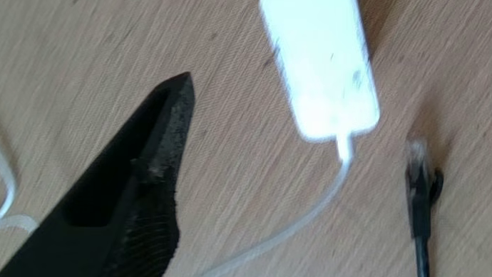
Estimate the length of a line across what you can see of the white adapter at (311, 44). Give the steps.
Actual size ≈ 2.8 cm
Opposite edges: (273, 53), (363, 33)
Size in the image = √((363 − 273)² + (53 − 33)²) = 92 px
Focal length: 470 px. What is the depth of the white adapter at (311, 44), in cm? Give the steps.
Distance from the camera = focal length × actual size / size in the image = 470 × 2.8 / 92 = 14.3 cm
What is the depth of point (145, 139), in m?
0.09
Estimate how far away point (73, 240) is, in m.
0.07
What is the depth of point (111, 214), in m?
0.08
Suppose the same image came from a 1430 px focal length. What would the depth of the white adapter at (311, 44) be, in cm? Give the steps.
Distance from the camera = focal length × actual size / size in the image = 1430 × 2.8 / 92 = 43.5 cm
